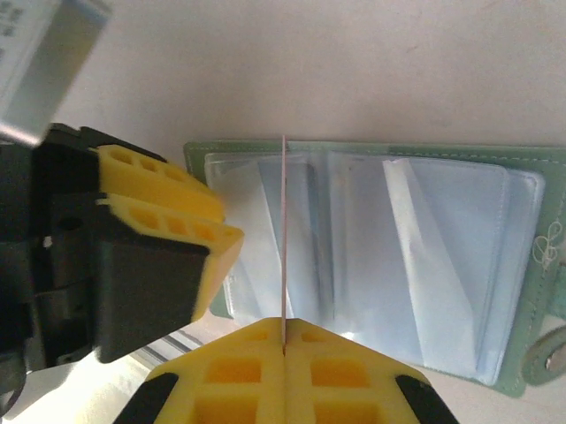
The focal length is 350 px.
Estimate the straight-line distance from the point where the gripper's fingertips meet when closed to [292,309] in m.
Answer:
0.086

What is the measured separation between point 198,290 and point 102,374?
0.303 metres

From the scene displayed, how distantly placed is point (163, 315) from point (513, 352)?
0.460 ft

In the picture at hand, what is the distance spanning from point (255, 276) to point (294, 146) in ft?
0.243

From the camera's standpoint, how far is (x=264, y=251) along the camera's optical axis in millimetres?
175

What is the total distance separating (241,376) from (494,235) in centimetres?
10.6

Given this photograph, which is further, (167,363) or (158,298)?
(158,298)

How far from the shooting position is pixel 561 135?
0.108 m

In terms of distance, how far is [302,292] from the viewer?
6.71 inches

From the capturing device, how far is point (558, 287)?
124 millimetres

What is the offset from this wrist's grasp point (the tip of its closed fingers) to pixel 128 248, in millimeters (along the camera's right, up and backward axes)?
(-45, 23, -5)

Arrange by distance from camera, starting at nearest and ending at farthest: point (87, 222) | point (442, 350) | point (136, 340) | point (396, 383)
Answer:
point (396, 383), point (87, 222), point (136, 340), point (442, 350)

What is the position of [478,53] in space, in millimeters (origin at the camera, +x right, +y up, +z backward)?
(63, 51, -109)

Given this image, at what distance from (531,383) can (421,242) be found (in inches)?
3.03

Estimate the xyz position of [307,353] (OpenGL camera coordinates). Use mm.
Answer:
(5, -29, -71)

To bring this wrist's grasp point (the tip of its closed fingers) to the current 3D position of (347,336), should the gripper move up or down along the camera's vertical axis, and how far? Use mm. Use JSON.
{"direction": "down", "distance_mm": 28}

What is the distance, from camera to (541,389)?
142mm

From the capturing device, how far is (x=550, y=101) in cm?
10.6

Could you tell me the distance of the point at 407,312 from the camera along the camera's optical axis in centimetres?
14.9

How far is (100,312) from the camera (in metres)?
0.108

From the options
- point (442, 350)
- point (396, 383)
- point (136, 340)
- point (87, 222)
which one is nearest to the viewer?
point (396, 383)

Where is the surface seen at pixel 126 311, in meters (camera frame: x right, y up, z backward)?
(-0.050, -0.032, -0.111)

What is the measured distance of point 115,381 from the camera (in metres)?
0.339

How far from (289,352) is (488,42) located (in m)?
0.109

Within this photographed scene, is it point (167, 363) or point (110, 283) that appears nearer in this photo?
point (167, 363)

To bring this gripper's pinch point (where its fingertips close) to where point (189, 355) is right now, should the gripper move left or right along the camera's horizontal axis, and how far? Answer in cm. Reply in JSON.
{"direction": "left", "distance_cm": 2.0}
